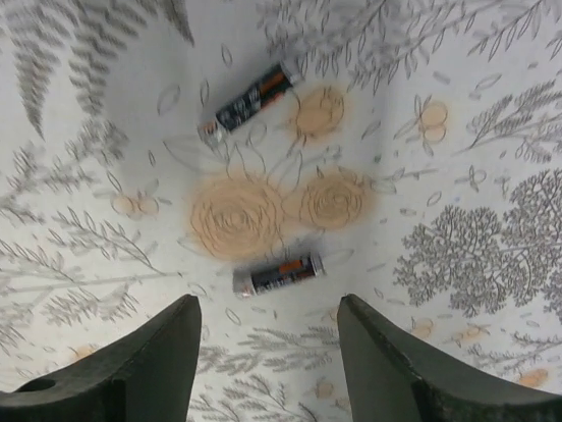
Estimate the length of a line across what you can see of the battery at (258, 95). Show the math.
Physical span ≈ 4.4 cm
Edges: (203, 141), (295, 66)
Span in pixels = √((295 - 203)² + (141 - 66)²) = 119 px
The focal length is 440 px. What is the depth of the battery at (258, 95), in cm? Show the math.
Distance from the camera = focal length · physical span / span in pixels = 440 · 4.4 / 119 = 16.3 cm
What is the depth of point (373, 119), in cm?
16.9
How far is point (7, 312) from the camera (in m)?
0.214
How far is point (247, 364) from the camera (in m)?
0.247
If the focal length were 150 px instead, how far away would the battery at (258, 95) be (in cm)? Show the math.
Distance from the camera = focal length · physical span / span in pixels = 150 · 4.4 / 119 = 5.5 cm
